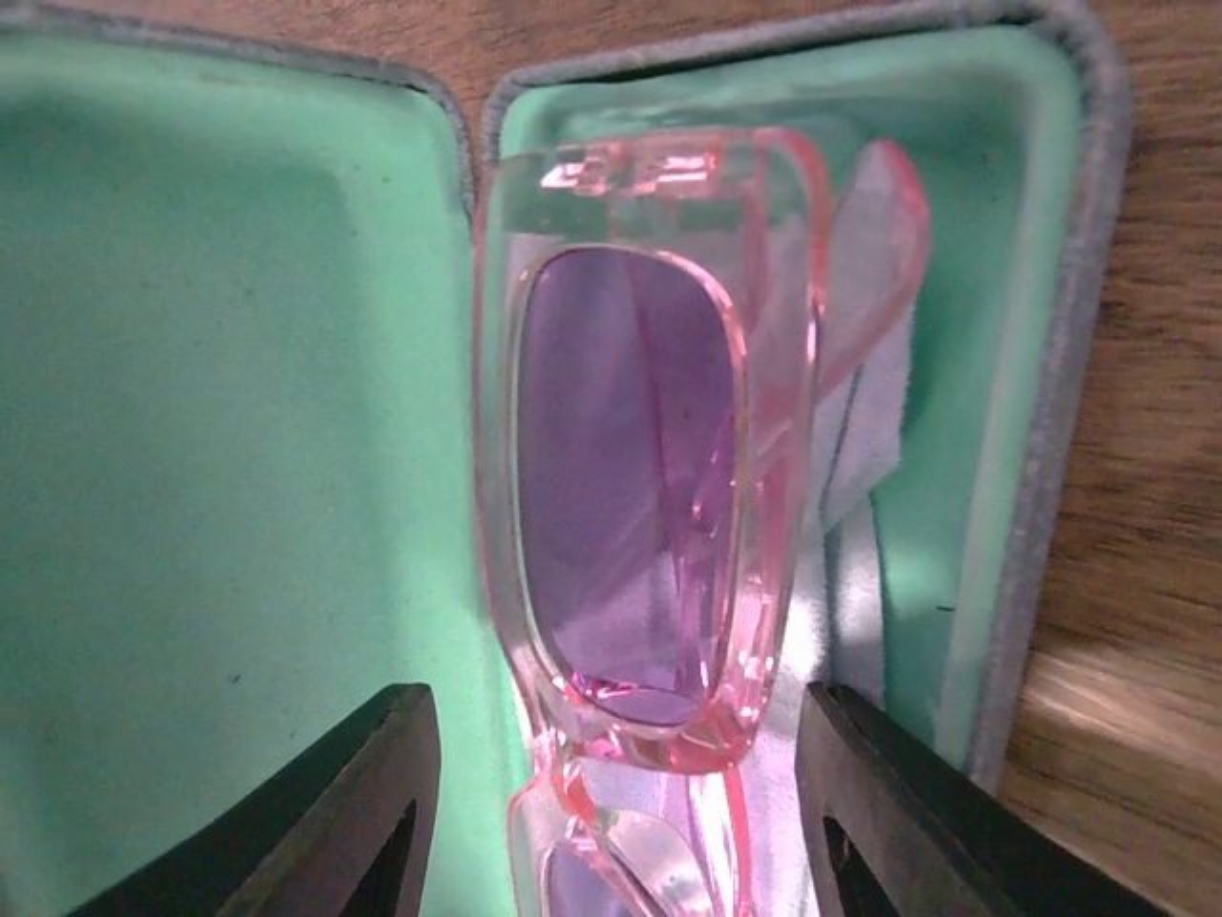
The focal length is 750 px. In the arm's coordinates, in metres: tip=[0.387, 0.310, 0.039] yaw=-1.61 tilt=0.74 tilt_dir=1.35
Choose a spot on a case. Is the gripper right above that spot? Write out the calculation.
Case: pixel (239, 533)
Where the gripper would land: (619, 727)
Offset right in the picture ≈ -0.045 m
Offset up in the picture ≈ 0.022 m
Picture right, in the arm's axes = (cos(yaw), sin(yaw)) = (cos(-1.61), sin(-1.61)) = (-0.039, -0.999)
Picture up, in the arm's axes = (-sin(yaw), cos(yaw)) = (0.999, -0.039)
Move = offset right × picture right + offset up × picture up = -0.045 × (-0.039, -0.999) + 0.022 × (0.999, -0.039) = (0.024, 0.044) m
Goal = tip + move = (0.387, 0.310) + (0.024, 0.044) = (0.411, 0.354) m
Distance to move = √(0.024² + 0.044²) = 0.050 m
Lined up (within 0.02 m)? 0.050 ≥ 0.02, so no
